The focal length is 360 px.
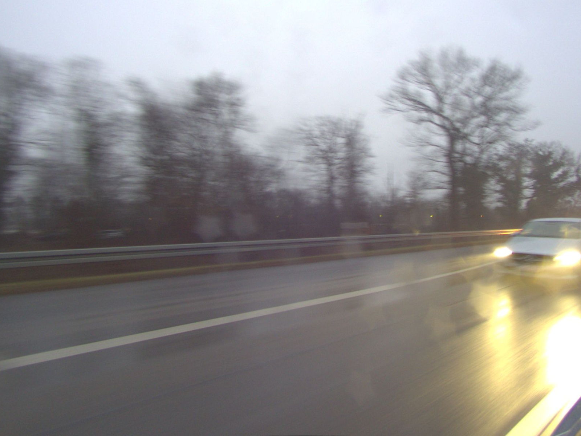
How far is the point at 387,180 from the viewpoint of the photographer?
52549 millimetres

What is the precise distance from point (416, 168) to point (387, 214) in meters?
9.08

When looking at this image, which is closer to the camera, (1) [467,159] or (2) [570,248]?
(2) [570,248]

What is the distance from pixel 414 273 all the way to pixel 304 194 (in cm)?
3179

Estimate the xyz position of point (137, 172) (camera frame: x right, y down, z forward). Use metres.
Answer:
(-9.91, -2.87, 23.89)

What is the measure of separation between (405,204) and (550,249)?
43888 mm

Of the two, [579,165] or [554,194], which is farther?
[554,194]

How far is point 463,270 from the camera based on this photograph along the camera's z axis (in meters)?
9.79

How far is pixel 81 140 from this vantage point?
34.8 meters

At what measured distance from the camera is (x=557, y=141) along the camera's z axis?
66291 millimetres

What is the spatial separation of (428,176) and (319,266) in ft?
121

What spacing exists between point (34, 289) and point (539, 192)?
79.9m

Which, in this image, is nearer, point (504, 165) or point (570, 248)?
point (570, 248)

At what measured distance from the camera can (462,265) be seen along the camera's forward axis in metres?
10.9

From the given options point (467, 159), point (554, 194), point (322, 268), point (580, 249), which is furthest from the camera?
point (554, 194)

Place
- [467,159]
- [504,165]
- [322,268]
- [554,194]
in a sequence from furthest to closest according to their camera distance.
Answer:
[554,194] > [467,159] > [504,165] > [322,268]

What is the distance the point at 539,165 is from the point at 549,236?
7355cm

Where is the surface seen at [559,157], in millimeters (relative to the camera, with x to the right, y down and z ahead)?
(49608, -10701, 64118)

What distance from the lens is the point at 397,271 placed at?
961 cm

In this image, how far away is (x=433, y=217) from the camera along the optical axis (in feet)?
167

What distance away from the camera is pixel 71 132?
37330mm

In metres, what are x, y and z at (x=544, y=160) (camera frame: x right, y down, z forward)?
(49.06, -10.72, 67.15)

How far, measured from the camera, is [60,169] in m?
39.6
